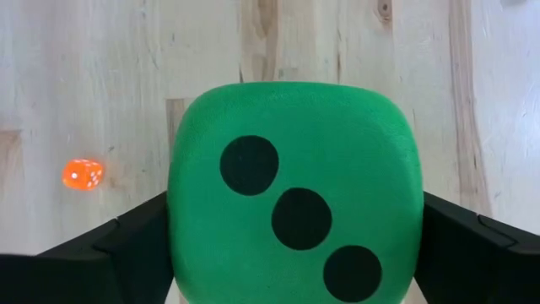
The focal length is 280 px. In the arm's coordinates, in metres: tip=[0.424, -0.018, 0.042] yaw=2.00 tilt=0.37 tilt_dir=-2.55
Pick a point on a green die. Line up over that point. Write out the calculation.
Green die: pixel (295, 198)
Spot straight below the gripper: (295, 198)
Gap right in the image ≈ -0.001 m
Gap up in the image ≈ 0.004 m
Image right, in the arm's axes = (cos(yaw), sin(yaw)) = (cos(2.00), sin(2.00)) = (-0.416, 0.909)
Image up, in the arm's axes = (-sin(yaw), cos(yaw)) = (-0.909, -0.416)
Move = gap right * image right + gap up * image up = -0.001 * (-0.416, 0.909) + 0.004 * (-0.909, -0.416) = (-0.003, -0.003) m
Goal = tip + move = (0.424, -0.018) + (-0.003, -0.003) = (0.421, -0.021) m
Distance to move = sqrt((-0.003)^2 + (-0.003)^2) = 0.004 m
Lined up before moving (within 0.02 m)? 0.004 < 0.02, so yes
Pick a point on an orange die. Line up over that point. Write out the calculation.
Orange die: pixel (83, 170)
Spot straight below the gripper: (295, 198)
Gap right in the image ≈ -0.114 m
Gap up in the image ≈ 0.007 m
Image right, in the arm's axes = (cos(yaw), sin(yaw)) = (cos(2.00), sin(2.00)) = (-0.416, 0.909)
Image up, in the arm's axes = (-sin(yaw), cos(yaw)) = (-0.909, -0.416)
Move = gap right * image right + gap up * image up = -0.114 * (-0.416, 0.909) + 0.007 * (-0.909, -0.416) = (0.041, -0.107) m
Goal = tip + move = (0.424, -0.018) + (0.041, -0.107) = (0.465, -0.125) m
Distance to move = sqrt(0.041^2 + (-0.107)^2) = 0.115 m
Lined up before moving (within 0.02 m)? 0.115 >= 0.02, so no
